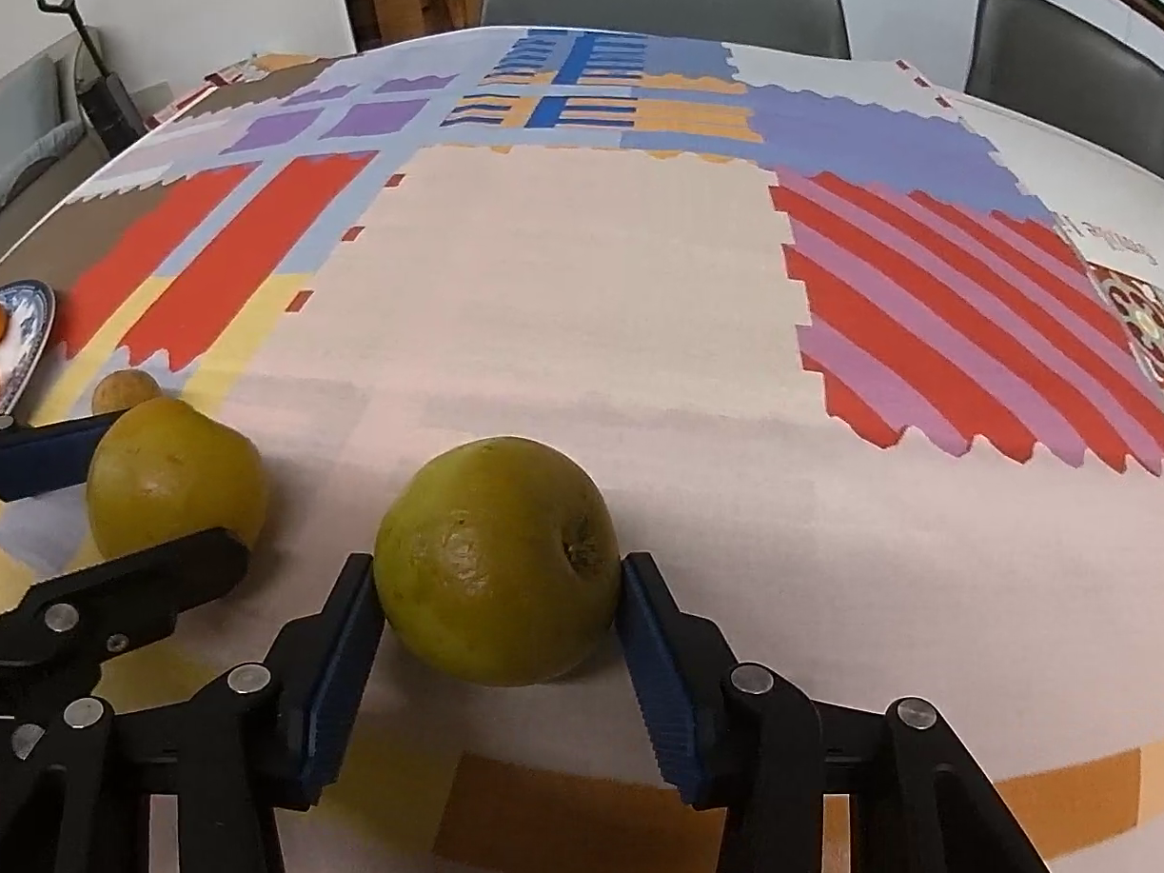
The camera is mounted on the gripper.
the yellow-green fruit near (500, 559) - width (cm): 4
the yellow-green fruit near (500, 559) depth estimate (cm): 9
